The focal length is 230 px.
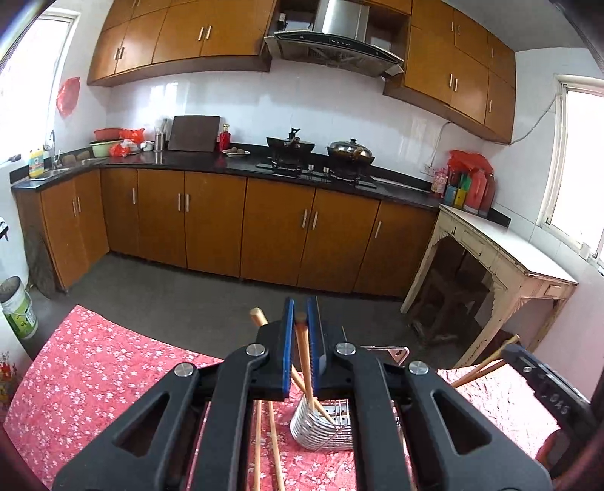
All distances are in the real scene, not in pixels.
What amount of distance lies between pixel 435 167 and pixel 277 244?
147.8 centimetres

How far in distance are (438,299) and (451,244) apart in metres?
0.389

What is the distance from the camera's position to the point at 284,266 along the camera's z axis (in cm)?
145.8

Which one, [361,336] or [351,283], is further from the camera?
[351,283]

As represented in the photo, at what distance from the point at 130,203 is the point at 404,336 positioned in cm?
199.8

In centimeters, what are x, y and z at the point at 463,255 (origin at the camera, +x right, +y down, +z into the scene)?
(117.2, 7.2, 139.5)

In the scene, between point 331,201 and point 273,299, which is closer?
point 331,201

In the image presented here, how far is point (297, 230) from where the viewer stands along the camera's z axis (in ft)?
4.408

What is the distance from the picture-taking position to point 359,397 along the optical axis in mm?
55

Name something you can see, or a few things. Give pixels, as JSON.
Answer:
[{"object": "chopstick", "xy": [304, 355]}]

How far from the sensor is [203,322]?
1150 millimetres

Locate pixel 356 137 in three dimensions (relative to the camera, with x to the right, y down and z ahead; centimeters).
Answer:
(42.1, -82.5, 160.8)

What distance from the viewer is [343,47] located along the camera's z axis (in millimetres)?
974

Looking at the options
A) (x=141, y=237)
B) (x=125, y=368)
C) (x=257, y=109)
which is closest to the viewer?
(x=125, y=368)

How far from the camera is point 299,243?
1.379 metres

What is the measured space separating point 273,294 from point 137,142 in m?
1.667

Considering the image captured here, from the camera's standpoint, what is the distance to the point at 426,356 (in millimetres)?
1135

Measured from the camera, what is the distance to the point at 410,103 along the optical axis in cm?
143.7
